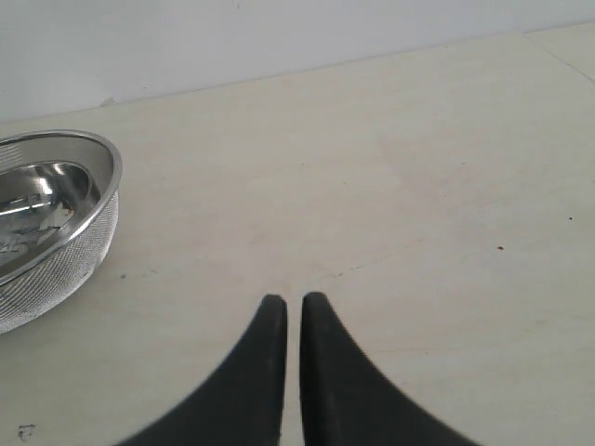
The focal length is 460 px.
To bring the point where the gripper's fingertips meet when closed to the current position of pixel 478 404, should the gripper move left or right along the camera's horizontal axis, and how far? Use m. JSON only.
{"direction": "right", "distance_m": 0.097}

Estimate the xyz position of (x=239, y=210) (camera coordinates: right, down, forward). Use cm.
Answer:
(-5.2, 0.5, 41.4)

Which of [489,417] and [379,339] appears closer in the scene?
[489,417]

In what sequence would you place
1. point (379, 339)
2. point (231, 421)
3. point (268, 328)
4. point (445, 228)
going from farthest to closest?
point (445, 228) → point (379, 339) → point (268, 328) → point (231, 421)

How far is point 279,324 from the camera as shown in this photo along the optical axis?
0.098m

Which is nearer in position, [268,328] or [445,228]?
[268,328]

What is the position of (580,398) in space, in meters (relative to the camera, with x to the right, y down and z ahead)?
(0.148, 0.101, 0.241)

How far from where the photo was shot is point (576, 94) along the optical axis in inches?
19.26

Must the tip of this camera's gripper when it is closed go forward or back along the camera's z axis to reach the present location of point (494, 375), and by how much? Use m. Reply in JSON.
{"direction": "forward", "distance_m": 0.137}

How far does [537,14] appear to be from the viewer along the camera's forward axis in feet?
2.072

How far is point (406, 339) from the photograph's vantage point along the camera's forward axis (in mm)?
283

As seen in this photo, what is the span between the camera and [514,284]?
305mm

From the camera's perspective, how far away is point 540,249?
0.325m

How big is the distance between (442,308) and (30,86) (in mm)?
593

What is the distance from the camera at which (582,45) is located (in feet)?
1.916

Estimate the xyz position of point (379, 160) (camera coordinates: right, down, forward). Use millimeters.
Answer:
(81, -43, 444)

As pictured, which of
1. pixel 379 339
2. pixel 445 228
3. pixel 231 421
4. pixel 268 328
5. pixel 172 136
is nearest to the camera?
pixel 231 421

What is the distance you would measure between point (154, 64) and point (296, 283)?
1.372 feet

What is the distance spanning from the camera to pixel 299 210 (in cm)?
40.1

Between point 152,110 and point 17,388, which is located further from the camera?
point 152,110

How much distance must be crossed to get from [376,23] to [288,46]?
0.120m

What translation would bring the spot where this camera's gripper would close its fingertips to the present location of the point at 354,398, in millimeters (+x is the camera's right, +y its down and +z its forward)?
(10, -2, -49)

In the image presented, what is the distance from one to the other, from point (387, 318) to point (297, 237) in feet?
0.348

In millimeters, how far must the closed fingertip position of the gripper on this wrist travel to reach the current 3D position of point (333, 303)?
198

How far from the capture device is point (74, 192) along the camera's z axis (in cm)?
38.4

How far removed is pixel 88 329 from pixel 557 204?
1.189 feet

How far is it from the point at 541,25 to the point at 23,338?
2.326 feet
